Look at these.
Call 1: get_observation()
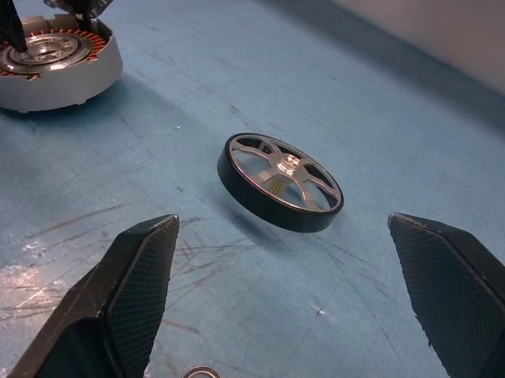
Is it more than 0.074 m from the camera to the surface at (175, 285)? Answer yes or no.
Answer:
yes
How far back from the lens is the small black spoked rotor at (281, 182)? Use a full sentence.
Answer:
The distance between the lens and the small black spoked rotor at (281, 182) is 0.185 m.
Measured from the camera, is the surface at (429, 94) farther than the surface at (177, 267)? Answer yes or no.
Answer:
yes
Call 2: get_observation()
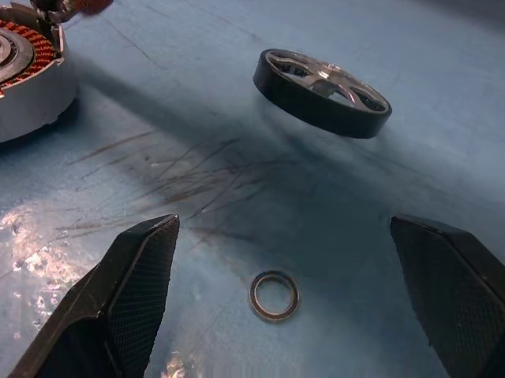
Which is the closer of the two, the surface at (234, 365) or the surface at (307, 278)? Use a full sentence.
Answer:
Of the surface at (234, 365) and the surface at (307, 278), nearest the camera position is the surface at (234, 365).
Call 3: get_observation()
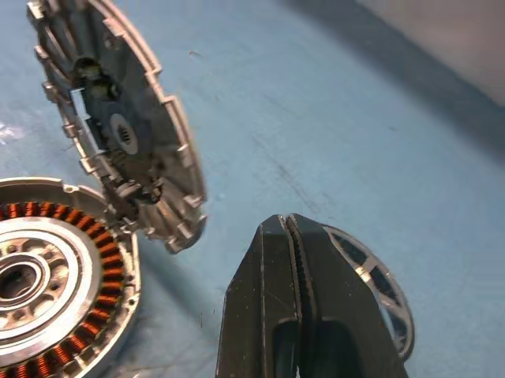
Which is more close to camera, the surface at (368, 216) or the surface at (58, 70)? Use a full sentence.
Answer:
Between the surface at (368, 216) and the surface at (58, 70), the lens is nearest to the surface at (58, 70).
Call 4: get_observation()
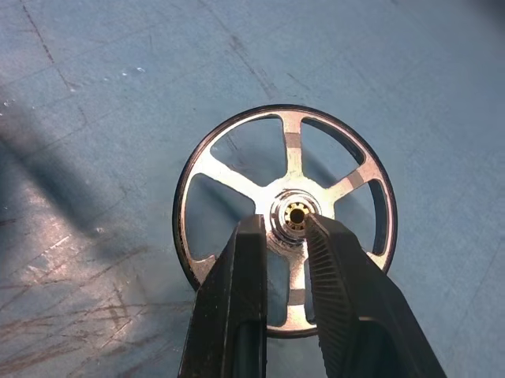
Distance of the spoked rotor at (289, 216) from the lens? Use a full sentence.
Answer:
The spoked rotor at (289, 216) lies at roughly 0.109 m from the camera.
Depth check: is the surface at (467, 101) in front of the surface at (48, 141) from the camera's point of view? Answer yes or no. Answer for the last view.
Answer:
no
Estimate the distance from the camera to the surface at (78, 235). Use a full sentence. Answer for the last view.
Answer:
The distance from the camera to the surface at (78, 235) is 0.116 m.
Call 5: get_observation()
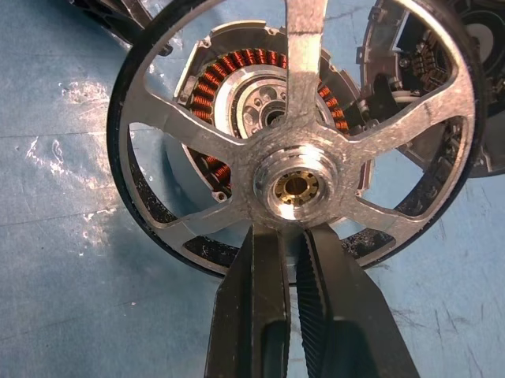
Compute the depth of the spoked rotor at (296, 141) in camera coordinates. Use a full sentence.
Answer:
Along the camera's viewing axis, the spoked rotor at (296, 141) is 0.072 m out.
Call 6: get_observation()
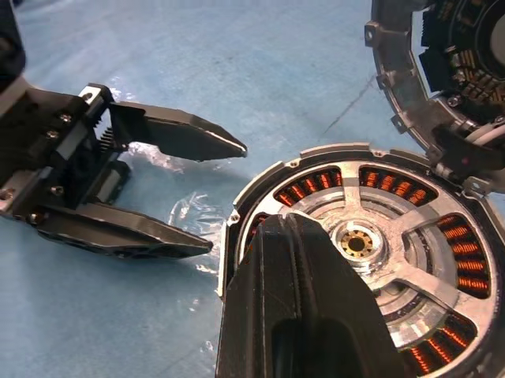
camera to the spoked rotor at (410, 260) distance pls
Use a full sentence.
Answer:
Relative to the camera, the spoked rotor at (410, 260) sits at a depth of 0.101 m.
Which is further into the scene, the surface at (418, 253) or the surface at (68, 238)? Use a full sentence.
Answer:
Of the pair the surface at (418, 253) and the surface at (68, 238), the one farther out is the surface at (68, 238).
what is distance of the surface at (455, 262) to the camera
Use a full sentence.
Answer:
The surface at (455, 262) appears at a camera distance of 0.098 m.
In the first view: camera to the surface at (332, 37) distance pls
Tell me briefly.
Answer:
The surface at (332, 37) is at a depth of 0.447 m.
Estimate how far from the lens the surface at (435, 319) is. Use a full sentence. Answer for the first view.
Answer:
From the lens, the surface at (435, 319) is about 0.078 m away.
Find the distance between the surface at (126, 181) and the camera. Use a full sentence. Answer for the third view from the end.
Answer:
In camera coordinates, the surface at (126, 181) has a depth of 0.129 m.
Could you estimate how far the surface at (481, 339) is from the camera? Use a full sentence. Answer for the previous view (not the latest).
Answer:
The camera is separated from the surface at (481, 339) by 0.199 m.
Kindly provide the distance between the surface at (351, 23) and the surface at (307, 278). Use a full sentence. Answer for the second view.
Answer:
Going straight from the surface at (351, 23) to the surface at (307, 278) covers 0.275 m.
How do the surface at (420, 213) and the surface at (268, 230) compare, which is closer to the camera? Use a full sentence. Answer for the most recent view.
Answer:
Of the surface at (420, 213) and the surface at (268, 230), nearest the camera position is the surface at (268, 230).
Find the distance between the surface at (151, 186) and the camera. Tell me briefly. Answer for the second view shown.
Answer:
The camera depth at the surface at (151, 186) is 0.149 m.
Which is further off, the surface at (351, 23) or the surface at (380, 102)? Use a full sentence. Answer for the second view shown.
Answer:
From the camera's viewpoint, the farther of the surface at (351, 23) and the surface at (380, 102) is the surface at (351, 23).
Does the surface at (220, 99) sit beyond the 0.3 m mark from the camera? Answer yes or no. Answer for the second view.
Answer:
no
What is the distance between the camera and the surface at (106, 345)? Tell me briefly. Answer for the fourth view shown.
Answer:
The surface at (106, 345) sits 0.105 m from the camera.
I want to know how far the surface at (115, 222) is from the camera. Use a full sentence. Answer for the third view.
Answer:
The distance from the camera to the surface at (115, 222) is 0.143 m.
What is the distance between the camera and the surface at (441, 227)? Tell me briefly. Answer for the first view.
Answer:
The surface at (441, 227) is at a depth of 0.082 m.
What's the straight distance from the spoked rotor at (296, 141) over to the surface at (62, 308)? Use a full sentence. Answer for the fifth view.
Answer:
A string stretched from the spoked rotor at (296, 141) to the surface at (62, 308) would measure 0.100 m.
